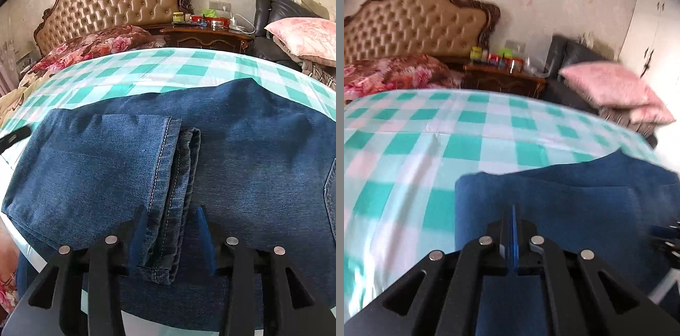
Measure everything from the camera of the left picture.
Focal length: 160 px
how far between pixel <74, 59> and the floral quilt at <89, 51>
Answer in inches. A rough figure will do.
That's roughly 4 inches.
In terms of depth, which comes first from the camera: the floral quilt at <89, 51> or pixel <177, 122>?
That's pixel <177, 122>.
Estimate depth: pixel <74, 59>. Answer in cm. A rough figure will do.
It's about 61 centimeters away.
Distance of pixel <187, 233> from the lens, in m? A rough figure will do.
About 0.11 meters.
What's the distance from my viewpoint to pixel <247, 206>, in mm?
That's 119 millimeters.
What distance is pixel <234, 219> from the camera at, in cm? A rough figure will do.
Depth: 11 centimeters.
